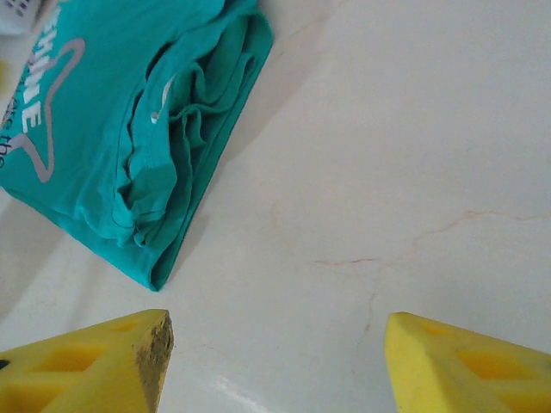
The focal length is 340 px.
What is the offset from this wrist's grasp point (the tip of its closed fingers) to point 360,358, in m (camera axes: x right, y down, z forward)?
(0.043, 0.043, 0.077)

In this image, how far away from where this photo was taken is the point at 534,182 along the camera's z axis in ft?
0.51

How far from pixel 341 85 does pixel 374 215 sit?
87 millimetres

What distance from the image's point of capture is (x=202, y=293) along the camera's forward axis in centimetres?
22.2

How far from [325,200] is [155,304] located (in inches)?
5.53

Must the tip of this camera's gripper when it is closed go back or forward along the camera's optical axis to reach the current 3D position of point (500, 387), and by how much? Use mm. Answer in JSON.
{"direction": "back", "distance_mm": 36}

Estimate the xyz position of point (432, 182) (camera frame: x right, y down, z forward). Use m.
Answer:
(0.083, -0.012, 0.175)

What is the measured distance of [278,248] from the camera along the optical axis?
205 mm

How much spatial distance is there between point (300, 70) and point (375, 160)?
0.09 metres

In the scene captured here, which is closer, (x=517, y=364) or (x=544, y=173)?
(x=517, y=364)

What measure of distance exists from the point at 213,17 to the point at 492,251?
0.24 metres

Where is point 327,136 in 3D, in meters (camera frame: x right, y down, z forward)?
(0.033, -0.043, 0.209)

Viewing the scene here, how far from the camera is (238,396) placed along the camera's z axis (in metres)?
0.20

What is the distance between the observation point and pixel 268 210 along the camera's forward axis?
215mm

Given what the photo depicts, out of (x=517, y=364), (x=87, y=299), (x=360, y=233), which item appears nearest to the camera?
(x=517, y=364)

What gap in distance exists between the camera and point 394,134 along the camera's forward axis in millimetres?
190

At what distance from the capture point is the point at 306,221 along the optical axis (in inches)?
7.94

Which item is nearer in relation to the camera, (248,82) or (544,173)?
(544,173)

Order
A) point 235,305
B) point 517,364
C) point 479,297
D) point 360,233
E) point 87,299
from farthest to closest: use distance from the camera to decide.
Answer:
point 87,299 → point 235,305 → point 360,233 → point 479,297 → point 517,364

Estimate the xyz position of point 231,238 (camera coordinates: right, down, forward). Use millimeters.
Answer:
(-28, 21, 222)

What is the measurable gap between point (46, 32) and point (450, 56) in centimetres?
38.6

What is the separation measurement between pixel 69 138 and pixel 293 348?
255 mm

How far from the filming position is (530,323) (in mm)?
144

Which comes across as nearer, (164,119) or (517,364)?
(517,364)

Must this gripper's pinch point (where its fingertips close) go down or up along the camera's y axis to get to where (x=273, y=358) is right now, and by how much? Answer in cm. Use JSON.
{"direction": "down", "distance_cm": 5.2}

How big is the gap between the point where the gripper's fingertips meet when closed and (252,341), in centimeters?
11.5

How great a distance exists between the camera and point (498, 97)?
0.562 ft
